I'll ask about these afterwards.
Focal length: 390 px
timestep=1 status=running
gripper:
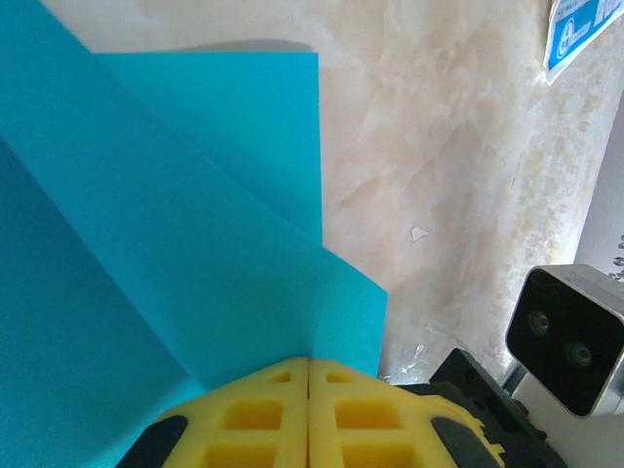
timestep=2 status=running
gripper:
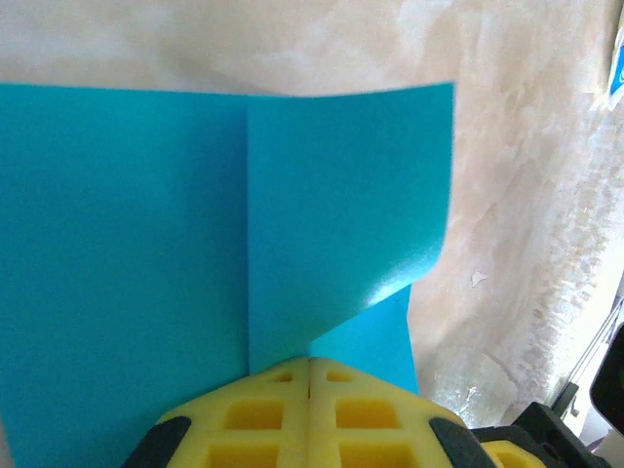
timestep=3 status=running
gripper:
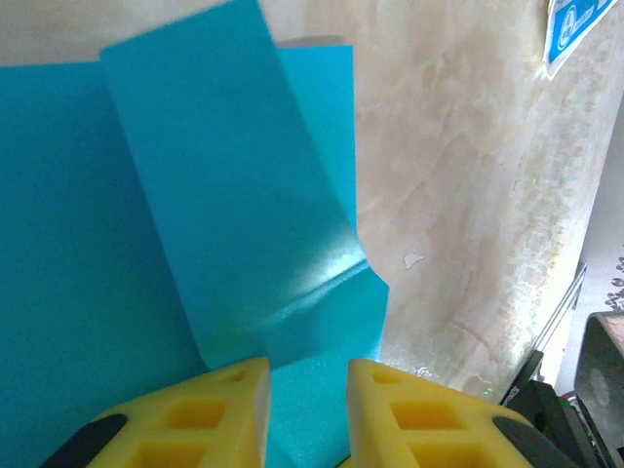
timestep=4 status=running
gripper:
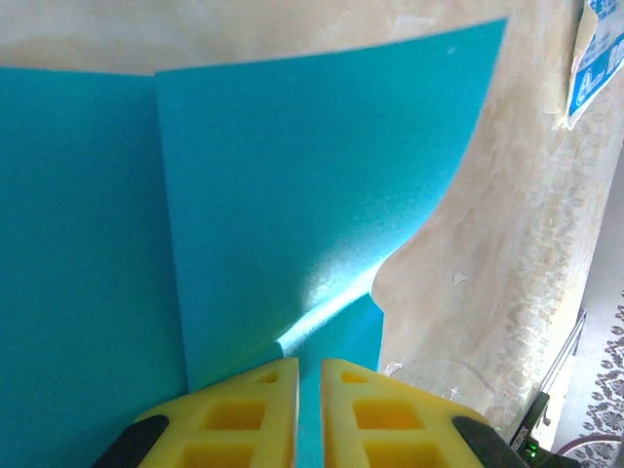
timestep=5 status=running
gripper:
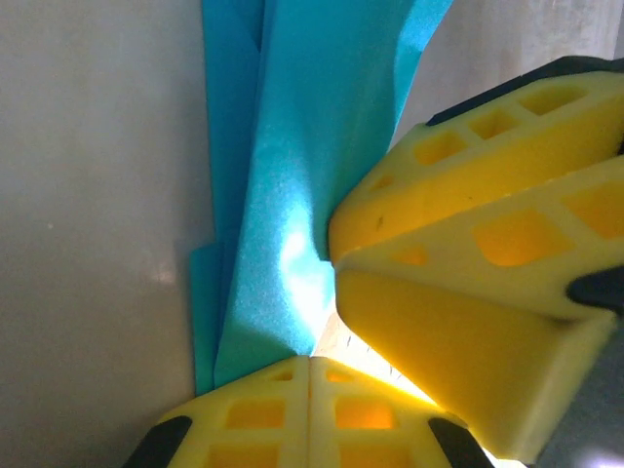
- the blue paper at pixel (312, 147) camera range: 7.4 centimeters
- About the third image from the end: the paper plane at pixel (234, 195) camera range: 8.0 centimeters
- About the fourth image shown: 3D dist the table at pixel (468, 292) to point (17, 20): 18.1 centimeters
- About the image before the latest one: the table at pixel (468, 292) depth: 17.9 centimeters
